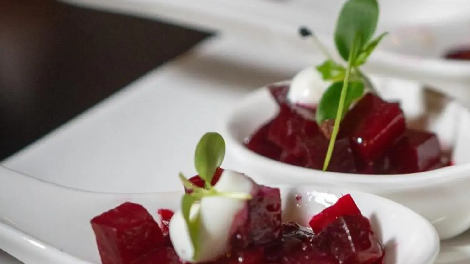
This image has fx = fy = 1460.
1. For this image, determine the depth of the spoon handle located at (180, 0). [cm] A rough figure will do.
30 cm
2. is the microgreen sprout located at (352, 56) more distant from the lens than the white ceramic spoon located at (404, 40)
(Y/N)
N
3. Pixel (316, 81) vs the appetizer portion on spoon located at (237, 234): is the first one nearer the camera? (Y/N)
N
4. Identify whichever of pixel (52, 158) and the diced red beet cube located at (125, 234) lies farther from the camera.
pixel (52, 158)
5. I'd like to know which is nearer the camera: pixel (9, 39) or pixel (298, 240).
pixel (298, 240)
